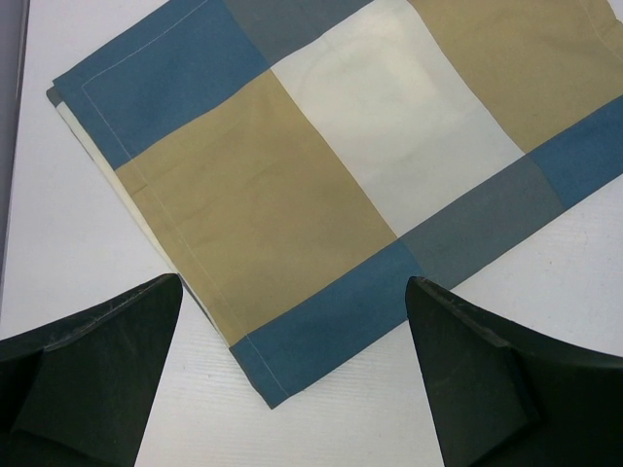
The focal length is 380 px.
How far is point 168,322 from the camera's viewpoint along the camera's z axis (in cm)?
13.8

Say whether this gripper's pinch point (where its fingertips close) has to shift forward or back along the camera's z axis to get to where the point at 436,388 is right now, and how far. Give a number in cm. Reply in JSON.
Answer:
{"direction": "back", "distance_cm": 3.4}

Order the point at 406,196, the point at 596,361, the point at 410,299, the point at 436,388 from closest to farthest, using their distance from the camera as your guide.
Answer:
1. the point at 596,361
2. the point at 436,388
3. the point at 410,299
4. the point at 406,196

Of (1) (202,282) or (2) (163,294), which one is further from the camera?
(1) (202,282)

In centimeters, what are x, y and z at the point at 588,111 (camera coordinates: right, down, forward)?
(25.7, -11.8, 34.3)

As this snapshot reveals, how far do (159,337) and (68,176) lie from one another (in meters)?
0.298

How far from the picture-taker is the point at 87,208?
0.351 m

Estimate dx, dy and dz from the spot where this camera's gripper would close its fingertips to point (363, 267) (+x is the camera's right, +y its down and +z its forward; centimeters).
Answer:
(5.5, 0.7, 18.9)

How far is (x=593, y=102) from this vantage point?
0.344 meters

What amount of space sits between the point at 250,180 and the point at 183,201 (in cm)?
6.5

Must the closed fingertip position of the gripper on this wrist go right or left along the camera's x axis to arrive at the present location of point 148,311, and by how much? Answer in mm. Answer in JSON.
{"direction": "left", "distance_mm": 45}

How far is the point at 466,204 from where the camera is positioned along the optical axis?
339 millimetres

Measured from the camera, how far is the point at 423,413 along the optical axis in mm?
342

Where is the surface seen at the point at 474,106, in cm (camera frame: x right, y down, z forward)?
(15.3, -12.2, 34.4)

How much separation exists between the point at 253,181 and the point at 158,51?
153mm

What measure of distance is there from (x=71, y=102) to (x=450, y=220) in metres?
0.366

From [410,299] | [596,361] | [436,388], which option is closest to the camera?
[596,361]

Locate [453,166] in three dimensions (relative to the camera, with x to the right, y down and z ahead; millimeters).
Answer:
(131, -66, 341)

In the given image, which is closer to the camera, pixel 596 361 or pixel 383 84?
pixel 596 361

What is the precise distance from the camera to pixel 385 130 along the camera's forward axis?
0.343 m

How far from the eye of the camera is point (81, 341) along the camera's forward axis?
3.32 inches

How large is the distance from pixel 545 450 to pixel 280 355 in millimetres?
287

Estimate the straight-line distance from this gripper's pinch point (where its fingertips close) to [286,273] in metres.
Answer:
0.192

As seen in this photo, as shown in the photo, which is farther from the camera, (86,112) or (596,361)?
(86,112)

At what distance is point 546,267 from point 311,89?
269mm

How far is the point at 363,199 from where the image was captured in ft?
1.115

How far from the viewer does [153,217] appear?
348 mm
